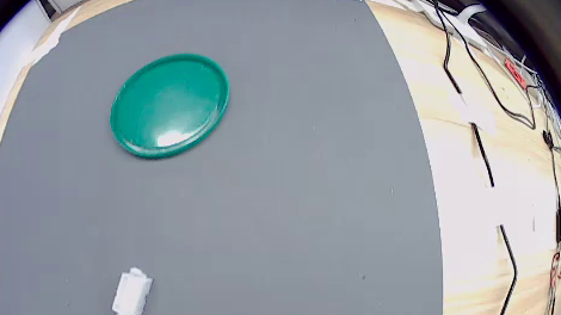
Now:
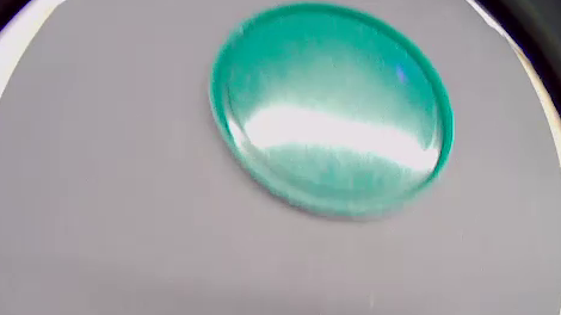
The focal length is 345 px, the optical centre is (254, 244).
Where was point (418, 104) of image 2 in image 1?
[206, 93]
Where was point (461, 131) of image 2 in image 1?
[240, 98]
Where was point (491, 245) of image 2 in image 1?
[268, 154]
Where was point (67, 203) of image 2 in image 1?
[50, 181]
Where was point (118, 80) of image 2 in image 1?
[72, 119]
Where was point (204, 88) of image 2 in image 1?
[108, 117]
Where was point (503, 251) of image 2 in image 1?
[283, 156]
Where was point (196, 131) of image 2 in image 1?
[104, 137]
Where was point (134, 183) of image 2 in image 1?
[80, 165]
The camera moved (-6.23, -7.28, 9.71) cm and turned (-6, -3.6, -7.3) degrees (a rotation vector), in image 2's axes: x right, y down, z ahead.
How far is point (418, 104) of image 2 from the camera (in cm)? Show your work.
Match in image 1: (206, 93)
Lens distortion: too large to triangulate
Depth ≈ 9.3 cm
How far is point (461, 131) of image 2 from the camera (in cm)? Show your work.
Match in image 1: (240, 98)
Lens distortion: too large to triangulate
Depth ≈ 9.5 cm
